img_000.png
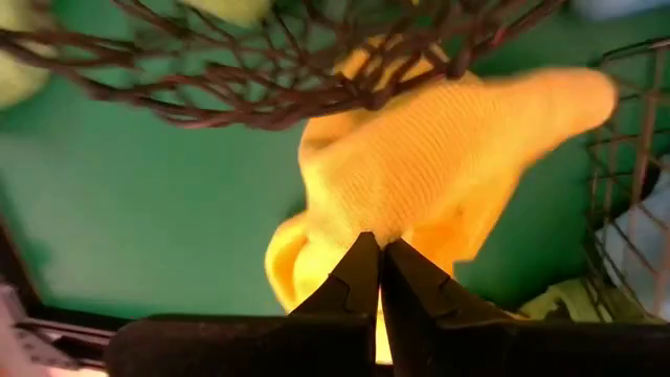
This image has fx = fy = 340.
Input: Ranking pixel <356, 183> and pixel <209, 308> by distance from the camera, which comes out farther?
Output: pixel <209, 308>
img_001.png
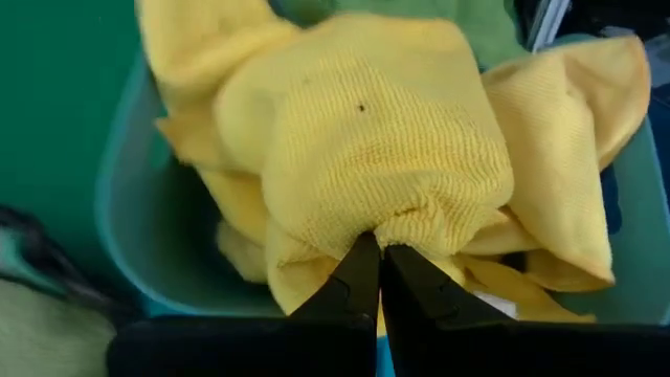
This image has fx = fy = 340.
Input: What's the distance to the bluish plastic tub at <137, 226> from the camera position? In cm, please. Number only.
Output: 14.8
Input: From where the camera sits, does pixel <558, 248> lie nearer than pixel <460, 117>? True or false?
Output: False.
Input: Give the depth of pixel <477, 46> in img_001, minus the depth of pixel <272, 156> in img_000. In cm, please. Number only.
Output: 5.8
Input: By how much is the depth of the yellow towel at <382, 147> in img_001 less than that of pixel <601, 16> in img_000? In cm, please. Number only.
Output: 6.2
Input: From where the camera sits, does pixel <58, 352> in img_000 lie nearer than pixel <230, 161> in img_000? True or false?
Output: False.
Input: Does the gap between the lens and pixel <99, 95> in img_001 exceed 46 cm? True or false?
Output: False.
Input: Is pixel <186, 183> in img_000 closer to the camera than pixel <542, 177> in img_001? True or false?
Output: False.
